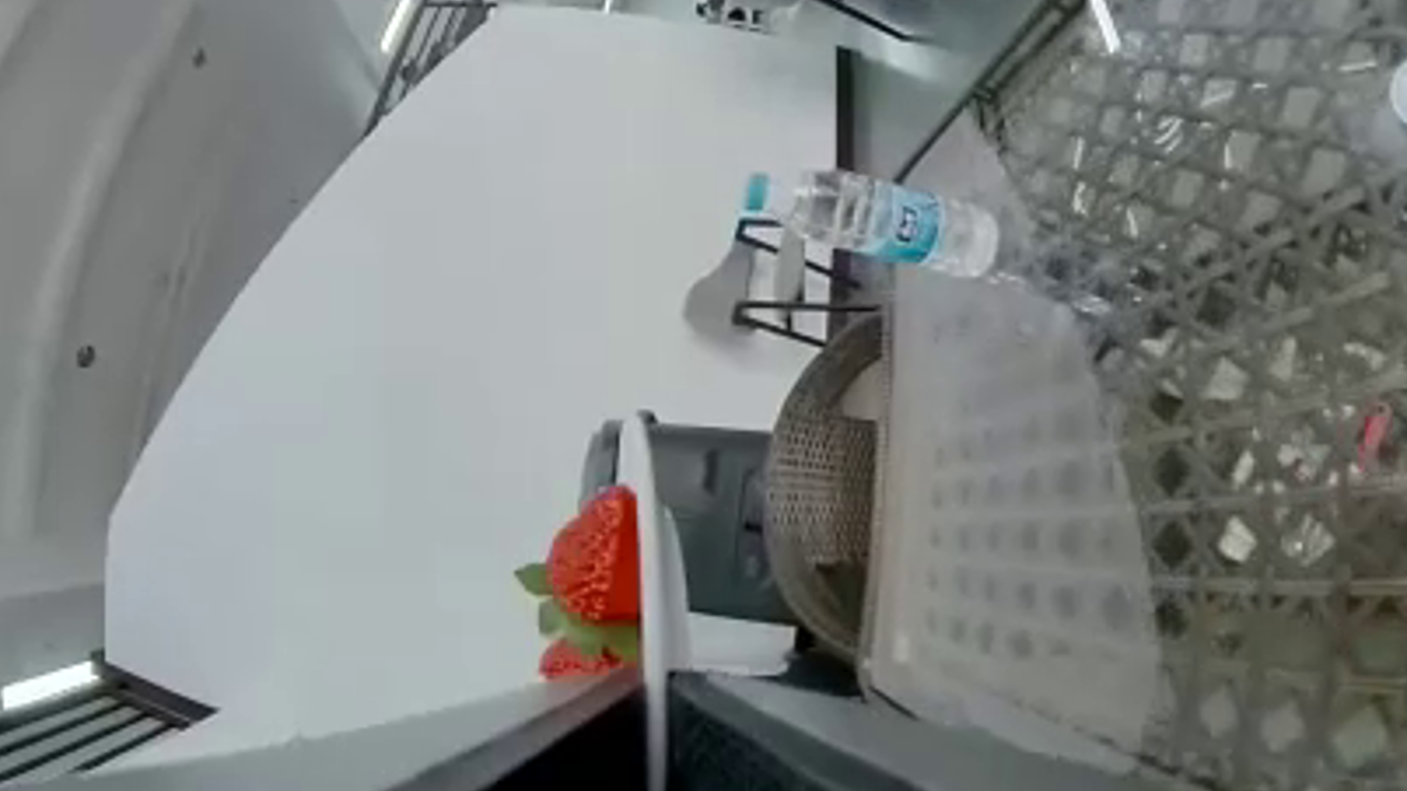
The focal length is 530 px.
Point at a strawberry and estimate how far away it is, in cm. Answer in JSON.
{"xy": [589, 558], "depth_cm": 12.7}
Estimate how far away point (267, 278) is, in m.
2.147
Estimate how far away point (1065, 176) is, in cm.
31.6
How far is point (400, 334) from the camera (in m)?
2.151
